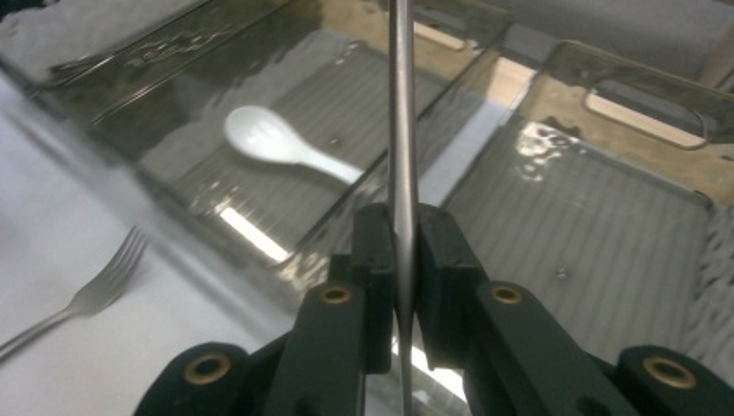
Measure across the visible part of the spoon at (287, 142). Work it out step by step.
Actual size ~ 9.8 cm
Edge pixels: (226, 122), (349, 163)
Apparent size = sqrt((349 - 226)**2 + (163 - 122)**2) = 130 px
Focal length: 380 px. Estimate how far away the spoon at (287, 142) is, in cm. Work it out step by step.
Depth = focal length * actual size / apparent size = 380 * 9.8 / 130 = 28.6 cm
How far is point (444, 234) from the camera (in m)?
0.088
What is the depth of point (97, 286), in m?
0.236
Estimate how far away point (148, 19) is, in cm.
39.8
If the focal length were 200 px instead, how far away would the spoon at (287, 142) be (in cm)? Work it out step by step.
Depth = focal length * actual size / apparent size = 200 * 9.8 / 130 = 15.1 cm
